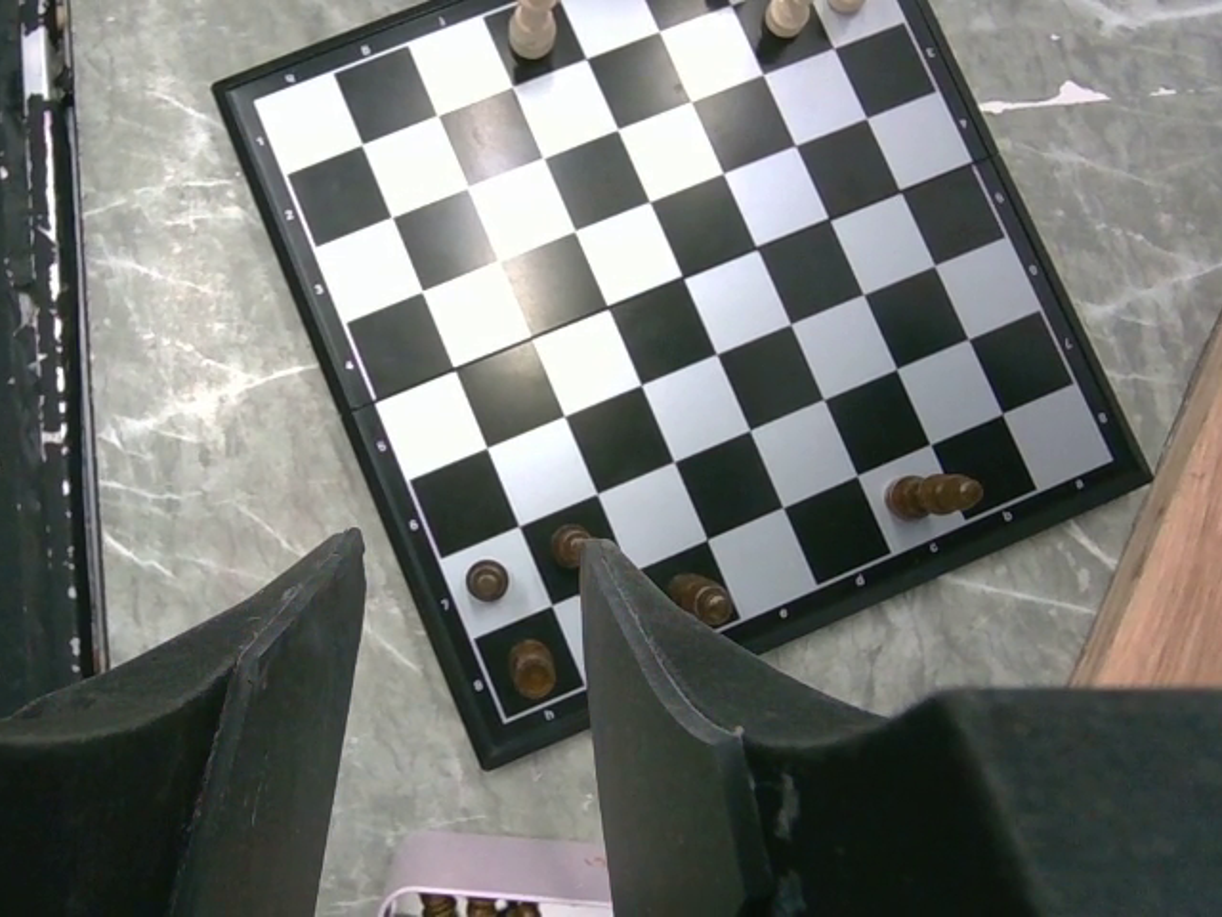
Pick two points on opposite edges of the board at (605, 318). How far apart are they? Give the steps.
True span ≈ 27.8 cm
Opposite edges: (348, 428), (994, 152)
Span in pixels = sqrt((994 - 348)^2 + (428 - 152)^2) = 702 px
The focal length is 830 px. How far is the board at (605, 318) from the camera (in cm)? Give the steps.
Depth = focal length * true span / span in pixels = 830 * 27.8 / 702 = 32.9 cm
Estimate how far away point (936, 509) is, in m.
0.287
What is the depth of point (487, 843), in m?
0.307
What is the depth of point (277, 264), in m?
0.333
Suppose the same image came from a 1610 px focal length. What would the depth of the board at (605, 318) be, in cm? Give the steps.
Depth = focal length * true span / span in pixels = 1610 * 27.8 / 702 = 63.8 cm
